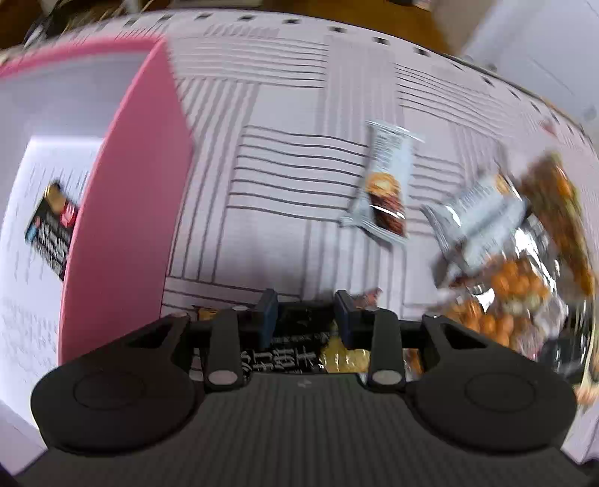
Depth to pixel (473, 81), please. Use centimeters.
26.9 cm.
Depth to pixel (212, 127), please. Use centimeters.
20.0 cm.
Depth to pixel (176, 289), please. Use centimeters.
16.6 cm.
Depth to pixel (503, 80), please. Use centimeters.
29.4 cm.
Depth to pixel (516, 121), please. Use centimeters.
25.9 cm.
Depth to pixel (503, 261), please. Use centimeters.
17.6 cm.
